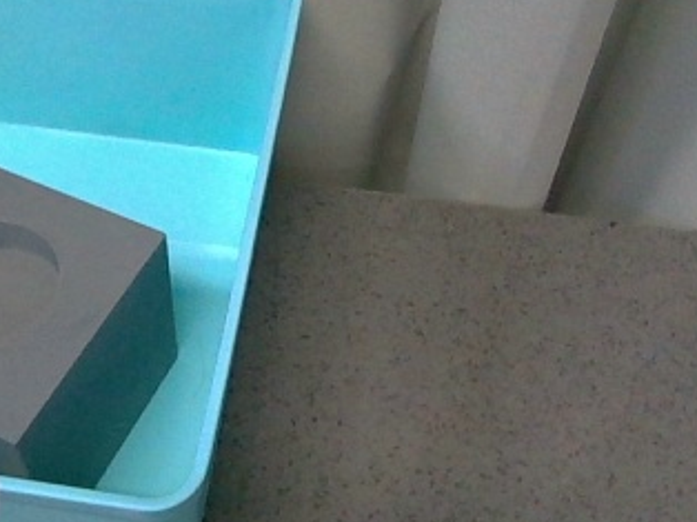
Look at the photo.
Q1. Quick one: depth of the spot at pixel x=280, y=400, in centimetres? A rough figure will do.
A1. 36 centimeters

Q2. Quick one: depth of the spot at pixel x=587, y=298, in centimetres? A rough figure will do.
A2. 41 centimeters

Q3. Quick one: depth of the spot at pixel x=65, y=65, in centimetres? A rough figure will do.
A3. 40 centimeters

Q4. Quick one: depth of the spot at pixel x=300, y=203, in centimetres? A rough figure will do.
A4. 42 centimeters

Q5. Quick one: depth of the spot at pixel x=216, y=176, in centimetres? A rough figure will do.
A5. 43 centimeters

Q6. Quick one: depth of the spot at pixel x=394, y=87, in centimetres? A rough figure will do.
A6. 45 centimeters

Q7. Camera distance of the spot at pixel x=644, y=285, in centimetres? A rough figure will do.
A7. 41 centimeters

